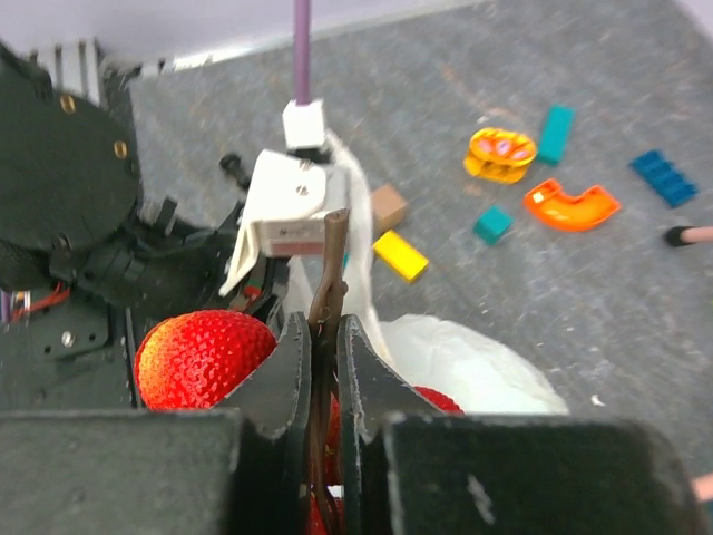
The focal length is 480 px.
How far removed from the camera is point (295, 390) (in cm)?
8.7

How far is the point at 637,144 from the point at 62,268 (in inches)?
22.16

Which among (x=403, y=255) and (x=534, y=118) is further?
(x=534, y=118)

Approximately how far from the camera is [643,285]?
1.528 ft

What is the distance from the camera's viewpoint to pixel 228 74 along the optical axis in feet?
1.879

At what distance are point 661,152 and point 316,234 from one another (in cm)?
48.4

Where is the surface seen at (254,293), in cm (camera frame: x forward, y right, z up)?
(23.4, -5.0, -1.3)

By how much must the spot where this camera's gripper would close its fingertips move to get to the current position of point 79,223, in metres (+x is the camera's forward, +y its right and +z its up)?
(0.012, -0.087, 0.033)

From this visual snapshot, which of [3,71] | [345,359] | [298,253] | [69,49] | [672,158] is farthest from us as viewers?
[69,49]

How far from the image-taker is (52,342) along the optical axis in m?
0.417

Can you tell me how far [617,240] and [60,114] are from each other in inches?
19.16

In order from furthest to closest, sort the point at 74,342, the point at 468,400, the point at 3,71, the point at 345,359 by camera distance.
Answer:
the point at 74,342 > the point at 468,400 > the point at 3,71 > the point at 345,359

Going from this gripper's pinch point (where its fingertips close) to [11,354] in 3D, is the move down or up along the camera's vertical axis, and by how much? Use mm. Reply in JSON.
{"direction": "down", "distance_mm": 62}

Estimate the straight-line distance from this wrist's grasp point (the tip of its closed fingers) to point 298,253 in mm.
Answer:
81

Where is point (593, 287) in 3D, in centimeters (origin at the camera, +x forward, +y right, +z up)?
(46.4, 22.3, -1.9)

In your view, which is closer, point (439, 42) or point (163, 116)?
point (163, 116)

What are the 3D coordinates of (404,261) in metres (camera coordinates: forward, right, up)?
(0.457, 0.045, 0.006)

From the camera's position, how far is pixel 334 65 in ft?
1.910

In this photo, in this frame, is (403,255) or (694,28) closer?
(403,255)

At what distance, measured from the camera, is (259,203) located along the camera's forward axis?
20.7 cm

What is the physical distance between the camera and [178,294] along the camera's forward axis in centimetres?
24.4

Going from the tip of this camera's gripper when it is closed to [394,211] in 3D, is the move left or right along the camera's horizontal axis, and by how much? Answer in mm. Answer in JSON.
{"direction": "right", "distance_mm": 44}

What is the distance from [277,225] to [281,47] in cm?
46.4

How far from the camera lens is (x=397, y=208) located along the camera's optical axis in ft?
1.514

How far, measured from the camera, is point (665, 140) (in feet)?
1.774

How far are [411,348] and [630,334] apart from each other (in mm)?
228

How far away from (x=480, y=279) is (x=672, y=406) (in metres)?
0.190
